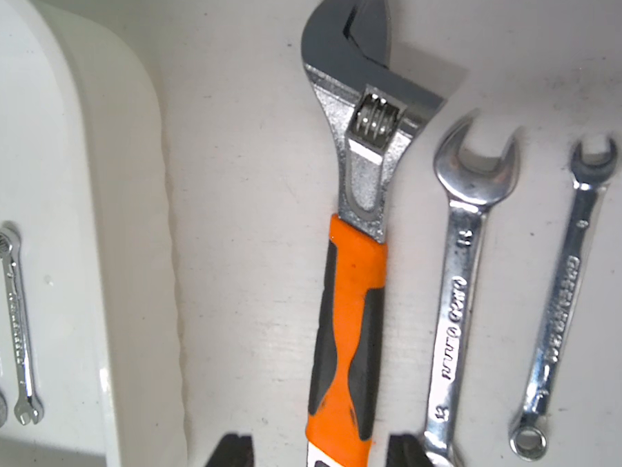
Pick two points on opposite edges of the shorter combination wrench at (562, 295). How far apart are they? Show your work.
Actual span ≈ 12.0 cm
Edge pixels: (527, 459), (598, 137)
Span in pixels = √((598 - 527)² + (459 - 137)²) = 330 px
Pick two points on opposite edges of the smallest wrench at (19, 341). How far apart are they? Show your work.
Actual span ≈ 10.1 cm
Edge pixels: (4, 223), (31, 424)
Span in pixels = √((31 - 4)² + (424 - 223)²) = 203 px
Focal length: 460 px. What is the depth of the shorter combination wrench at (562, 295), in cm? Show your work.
Distance = focal length × actual span / span in pixels = 460 × 12.0 / 330 = 16.7 cm
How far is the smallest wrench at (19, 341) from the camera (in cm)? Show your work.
Distance = focal length × actual span / span in pixels = 460 × 10.1 / 203 = 22.9 cm
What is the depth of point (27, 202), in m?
0.22
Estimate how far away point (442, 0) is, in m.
0.17
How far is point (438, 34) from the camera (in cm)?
16.7
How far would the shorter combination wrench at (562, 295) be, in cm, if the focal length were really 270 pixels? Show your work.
Distance = focal length × actual span / span in pixels = 270 × 12.0 / 330 = 9.8 cm
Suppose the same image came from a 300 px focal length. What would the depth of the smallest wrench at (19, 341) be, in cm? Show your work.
Distance = focal length × actual span / span in pixels = 300 × 10.1 / 203 = 14.9 cm
